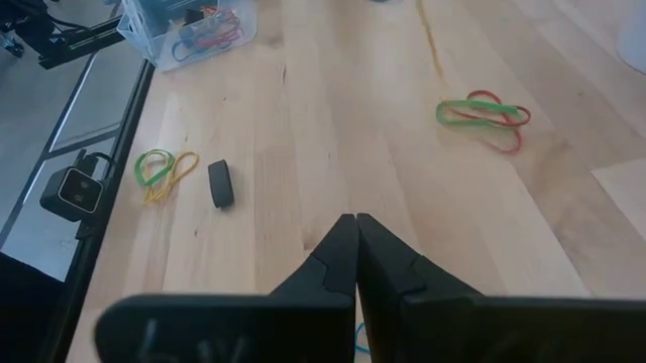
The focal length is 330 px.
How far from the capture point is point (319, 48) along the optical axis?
446 millimetres

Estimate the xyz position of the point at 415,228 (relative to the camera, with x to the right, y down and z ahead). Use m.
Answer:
(0.076, 0.039, 0.267)

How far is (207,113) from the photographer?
43.9 centimetres

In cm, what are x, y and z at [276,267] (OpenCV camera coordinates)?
(-3.9, 7.6, 28.3)

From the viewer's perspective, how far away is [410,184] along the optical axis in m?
0.29

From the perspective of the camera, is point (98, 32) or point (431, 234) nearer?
point (431, 234)

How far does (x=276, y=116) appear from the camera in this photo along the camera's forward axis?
394 millimetres

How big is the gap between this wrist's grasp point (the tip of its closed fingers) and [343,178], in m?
0.21

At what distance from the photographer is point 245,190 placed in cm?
34.3

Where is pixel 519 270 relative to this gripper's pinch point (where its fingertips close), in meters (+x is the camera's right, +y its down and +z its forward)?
(0.128, 0.045, 0.119)

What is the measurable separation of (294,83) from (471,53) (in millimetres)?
210

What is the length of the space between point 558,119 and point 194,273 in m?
0.35

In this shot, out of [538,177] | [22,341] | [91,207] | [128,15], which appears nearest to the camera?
[538,177]

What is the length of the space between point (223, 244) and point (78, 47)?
2.056ft

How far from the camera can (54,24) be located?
2.084 ft

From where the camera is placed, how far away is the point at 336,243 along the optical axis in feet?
0.27

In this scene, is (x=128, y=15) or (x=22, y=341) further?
(x=128, y=15)

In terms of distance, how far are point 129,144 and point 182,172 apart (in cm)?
13.2

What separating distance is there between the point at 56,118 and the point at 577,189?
9.521ft

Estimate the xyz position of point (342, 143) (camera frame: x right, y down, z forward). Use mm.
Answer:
(22, -38, 340)

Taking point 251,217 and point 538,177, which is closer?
point 538,177

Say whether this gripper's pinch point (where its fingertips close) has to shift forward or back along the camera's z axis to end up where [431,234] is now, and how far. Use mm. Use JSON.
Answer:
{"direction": "forward", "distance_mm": 151}

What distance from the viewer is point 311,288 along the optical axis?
0.06 m

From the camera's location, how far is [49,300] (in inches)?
13.07

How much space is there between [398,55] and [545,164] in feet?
0.68

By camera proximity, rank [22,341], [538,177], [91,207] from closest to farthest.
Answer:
[538,177] → [22,341] → [91,207]

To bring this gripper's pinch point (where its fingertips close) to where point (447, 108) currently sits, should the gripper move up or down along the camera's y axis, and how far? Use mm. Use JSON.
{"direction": "up", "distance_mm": 90}
